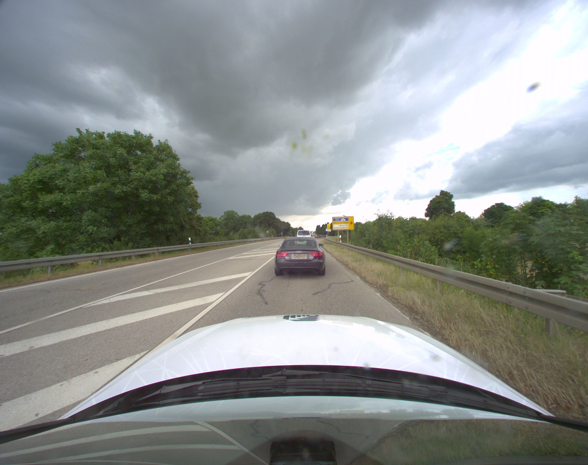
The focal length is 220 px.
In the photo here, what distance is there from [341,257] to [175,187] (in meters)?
13.3

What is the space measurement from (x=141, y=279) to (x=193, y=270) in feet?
6.41

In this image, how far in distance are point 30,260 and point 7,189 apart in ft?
35.0

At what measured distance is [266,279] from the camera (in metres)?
7.34

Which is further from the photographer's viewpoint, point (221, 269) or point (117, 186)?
point (117, 186)

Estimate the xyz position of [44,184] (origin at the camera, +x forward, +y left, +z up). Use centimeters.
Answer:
(1365, 1571, 283)

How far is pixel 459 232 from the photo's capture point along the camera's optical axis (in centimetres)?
1964

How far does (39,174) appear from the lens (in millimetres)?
14392

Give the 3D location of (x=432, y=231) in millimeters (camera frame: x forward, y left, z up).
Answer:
(22258, -13590, -53)

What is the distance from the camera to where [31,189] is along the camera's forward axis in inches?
523

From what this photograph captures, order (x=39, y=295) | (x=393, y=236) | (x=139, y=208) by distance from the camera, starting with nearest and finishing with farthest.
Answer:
(x=39, y=295) → (x=393, y=236) → (x=139, y=208)

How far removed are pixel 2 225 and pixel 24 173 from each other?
4316 mm

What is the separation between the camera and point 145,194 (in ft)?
46.4

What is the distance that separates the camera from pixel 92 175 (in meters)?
13.0

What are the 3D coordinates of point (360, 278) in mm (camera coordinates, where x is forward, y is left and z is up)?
(7188, -2029, -1530)

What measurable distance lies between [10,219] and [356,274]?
19968 mm

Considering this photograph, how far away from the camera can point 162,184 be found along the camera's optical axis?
1573 cm

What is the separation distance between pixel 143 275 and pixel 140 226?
30.6ft

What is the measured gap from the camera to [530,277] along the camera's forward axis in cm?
520

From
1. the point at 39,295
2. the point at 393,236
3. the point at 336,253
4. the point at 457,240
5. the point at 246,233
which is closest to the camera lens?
the point at 39,295

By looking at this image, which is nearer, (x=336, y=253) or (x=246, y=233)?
(x=336, y=253)

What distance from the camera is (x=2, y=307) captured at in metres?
4.72

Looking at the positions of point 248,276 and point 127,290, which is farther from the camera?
point 248,276
